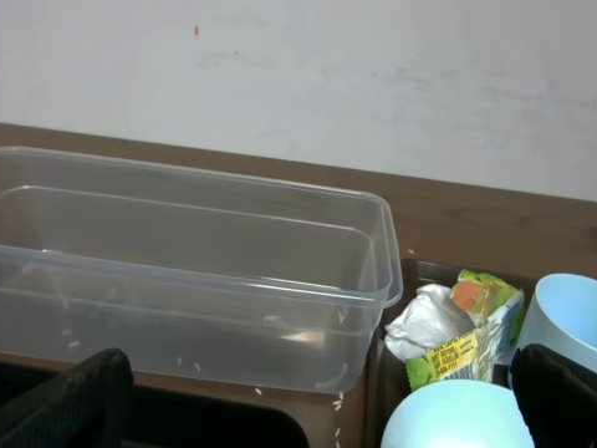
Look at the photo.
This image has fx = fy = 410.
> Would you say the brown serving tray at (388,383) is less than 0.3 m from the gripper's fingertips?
Yes.
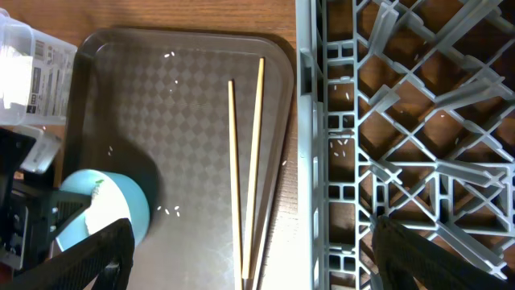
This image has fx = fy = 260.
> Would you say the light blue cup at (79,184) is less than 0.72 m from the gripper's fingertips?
Yes.
